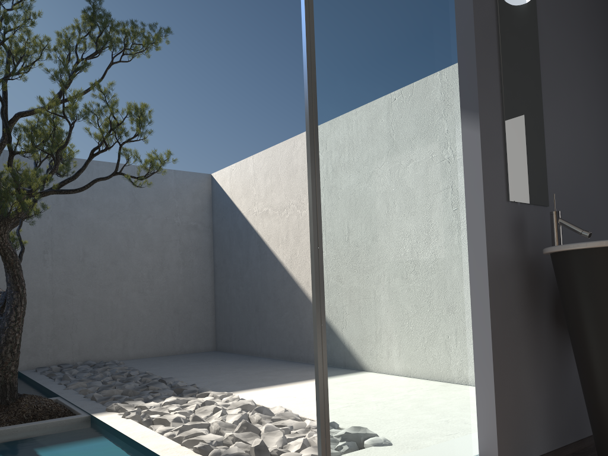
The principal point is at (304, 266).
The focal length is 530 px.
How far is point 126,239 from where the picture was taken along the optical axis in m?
7.39

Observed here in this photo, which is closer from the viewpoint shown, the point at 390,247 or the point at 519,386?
the point at 390,247

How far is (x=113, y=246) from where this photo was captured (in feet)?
23.9

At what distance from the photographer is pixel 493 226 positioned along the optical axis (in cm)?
240

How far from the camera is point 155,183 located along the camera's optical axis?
769cm

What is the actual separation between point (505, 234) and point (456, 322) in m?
0.48

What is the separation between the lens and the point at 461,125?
250cm

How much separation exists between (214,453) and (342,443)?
1.02m

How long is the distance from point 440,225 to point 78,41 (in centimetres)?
303

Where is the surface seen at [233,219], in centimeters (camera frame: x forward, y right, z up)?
(767, -104, 67)

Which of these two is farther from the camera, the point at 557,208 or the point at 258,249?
the point at 258,249

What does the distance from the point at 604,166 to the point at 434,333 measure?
67.5 inches

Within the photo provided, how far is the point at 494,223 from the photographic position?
2407 millimetres

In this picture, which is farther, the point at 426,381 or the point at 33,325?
the point at 33,325

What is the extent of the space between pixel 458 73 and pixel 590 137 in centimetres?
107

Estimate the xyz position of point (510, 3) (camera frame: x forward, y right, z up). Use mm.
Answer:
(2589, 1017, 1293)

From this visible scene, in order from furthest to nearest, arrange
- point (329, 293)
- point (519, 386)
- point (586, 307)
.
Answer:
point (519, 386) > point (586, 307) > point (329, 293)

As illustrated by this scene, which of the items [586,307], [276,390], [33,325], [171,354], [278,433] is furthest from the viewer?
[171,354]

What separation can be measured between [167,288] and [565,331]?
6.00 metres

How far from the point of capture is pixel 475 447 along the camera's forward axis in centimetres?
240

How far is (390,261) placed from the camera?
7.06 feet

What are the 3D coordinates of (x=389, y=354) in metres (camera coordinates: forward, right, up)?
(2.11, 0.35, -0.35)

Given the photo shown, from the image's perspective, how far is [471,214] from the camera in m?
2.42
